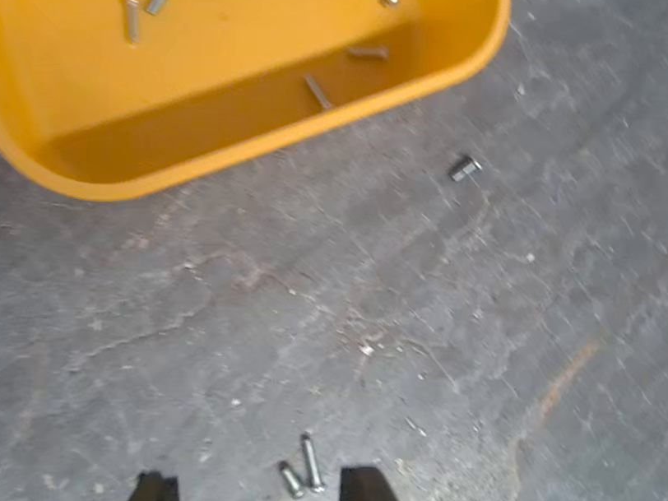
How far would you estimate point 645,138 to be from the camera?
14.79 inches

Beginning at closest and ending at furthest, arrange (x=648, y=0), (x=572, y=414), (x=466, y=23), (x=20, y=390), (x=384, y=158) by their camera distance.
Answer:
(x=20, y=390), (x=466, y=23), (x=384, y=158), (x=572, y=414), (x=648, y=0)

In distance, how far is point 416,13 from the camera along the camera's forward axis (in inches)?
12.67

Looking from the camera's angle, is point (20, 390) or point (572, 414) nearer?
point (20, 390)

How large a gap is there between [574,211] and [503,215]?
0.05m

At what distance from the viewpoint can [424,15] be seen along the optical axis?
1.047 ft

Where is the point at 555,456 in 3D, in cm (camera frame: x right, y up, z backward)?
(11.3, -10.0, -32.7)

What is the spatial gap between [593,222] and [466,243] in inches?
3.37

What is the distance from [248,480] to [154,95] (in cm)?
18.3

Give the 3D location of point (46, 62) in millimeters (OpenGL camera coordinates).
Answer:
(-144, 88, -250)

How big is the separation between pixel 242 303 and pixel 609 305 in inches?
8.45

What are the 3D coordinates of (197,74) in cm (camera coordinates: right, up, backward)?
(-7.3, 8.7, -27.7)

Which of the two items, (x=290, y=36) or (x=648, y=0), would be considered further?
(x=648, y=0)

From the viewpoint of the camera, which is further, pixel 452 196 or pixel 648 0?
pixel 648 0

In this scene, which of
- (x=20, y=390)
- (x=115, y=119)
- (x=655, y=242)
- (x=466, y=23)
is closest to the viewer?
(x=20, y=390)

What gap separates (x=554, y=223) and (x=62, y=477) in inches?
11.45

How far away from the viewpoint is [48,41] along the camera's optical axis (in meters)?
0.25

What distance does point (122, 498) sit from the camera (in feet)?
0.82

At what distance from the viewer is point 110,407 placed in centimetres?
25.1

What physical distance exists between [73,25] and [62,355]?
154 millimetres

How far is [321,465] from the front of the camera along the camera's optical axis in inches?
11.14

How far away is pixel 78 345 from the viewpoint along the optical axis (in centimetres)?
24.8

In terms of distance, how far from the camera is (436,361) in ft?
1.02
